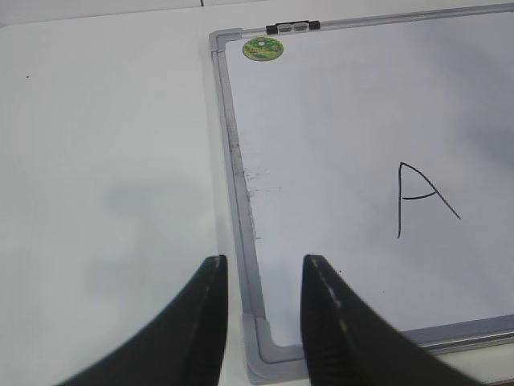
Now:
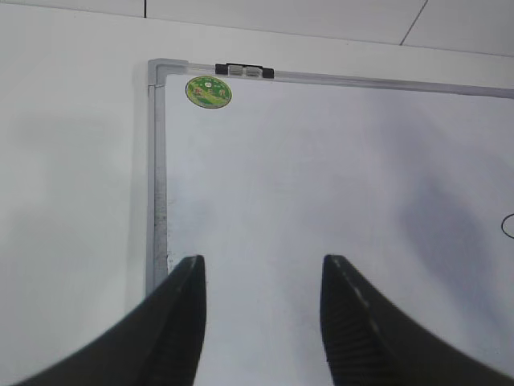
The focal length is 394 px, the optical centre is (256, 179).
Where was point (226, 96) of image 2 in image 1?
[278, 49]
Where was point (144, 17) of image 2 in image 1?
[202, 5]
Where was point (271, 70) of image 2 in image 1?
[317, 22]
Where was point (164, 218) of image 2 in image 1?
[237, 146]
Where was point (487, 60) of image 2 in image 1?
out of view
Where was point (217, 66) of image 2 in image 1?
[267, 27]
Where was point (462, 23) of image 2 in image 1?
out of view
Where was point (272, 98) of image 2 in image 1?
[321, 44]
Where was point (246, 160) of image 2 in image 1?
[302, 95]
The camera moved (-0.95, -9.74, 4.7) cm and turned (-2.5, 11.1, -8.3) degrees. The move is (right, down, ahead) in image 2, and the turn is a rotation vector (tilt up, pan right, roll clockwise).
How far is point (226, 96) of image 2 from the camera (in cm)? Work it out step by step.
Same point in image 1: (278, 49)
Lens distortion: small
Without the rotation = (278, 49) rotated by (2.5, -11.1, 8.3) degrees = (222, 28)
Disparity in y = 28 - 96 = -68 px
Pixels from centre = 28 - 179 = -151 px
Depth = (focal length * move down - pixels from centre * move ahead) / disparity = (394 * (-9.74) - (-151) * 4.7) / (-68) = (-3837.56 - (-709.7)) / (-68) = -3127.86 / (-68) = 46.0 cm
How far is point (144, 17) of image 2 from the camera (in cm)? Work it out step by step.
Same point in image 1: (202, 5)
Lens distortion: small
Without the rotation = (202, 5) rotated by (2.5, -11.1, 8.3) degrees = (149, -36)
Disparity in y = -36 - 17 = -53 px
Pixels from centre = -36 - 179 = -215 px
Depth = (focal length * move down - pixels from centre * move ahead) / disparity = (394 * (-9.74) - (-215) * 4.7) / (-53) = (-3837.56 - (-1010.5)) / (-53) = -2827.06 / (-53) = 53.3 cm
